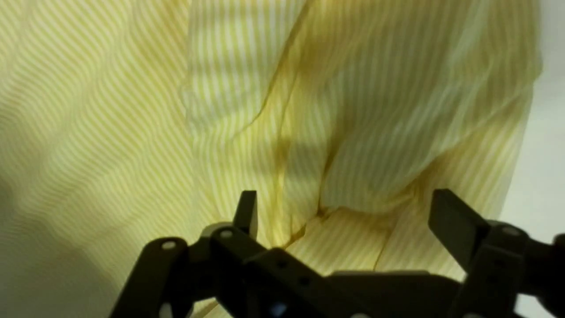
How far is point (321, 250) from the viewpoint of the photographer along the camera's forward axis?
31.6 centimetres

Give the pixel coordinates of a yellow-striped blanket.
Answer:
[255, 66]

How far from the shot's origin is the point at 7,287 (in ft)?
1.370

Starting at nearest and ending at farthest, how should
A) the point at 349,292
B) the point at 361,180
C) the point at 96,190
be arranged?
the point at 349,292 < the point at 361,180 < the point at 96,190

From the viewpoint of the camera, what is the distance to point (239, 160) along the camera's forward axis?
32.6cm

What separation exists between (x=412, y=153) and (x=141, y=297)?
8.99 inches

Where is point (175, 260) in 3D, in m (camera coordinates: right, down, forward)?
(-0.034, 0.031, 0.101)

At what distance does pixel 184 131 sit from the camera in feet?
1.129

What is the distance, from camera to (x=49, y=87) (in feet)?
1.092

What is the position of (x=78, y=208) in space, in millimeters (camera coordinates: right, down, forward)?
(-240, 56, 379)

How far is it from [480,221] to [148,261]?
12.1 cm

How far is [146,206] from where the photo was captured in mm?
376

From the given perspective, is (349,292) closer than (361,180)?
Yes

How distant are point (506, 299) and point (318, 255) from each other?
24.8cm

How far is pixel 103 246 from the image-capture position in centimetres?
40.6

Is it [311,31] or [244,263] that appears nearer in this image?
[244,263]

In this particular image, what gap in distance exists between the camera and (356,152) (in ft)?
0.894

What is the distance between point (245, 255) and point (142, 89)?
0.281 metres
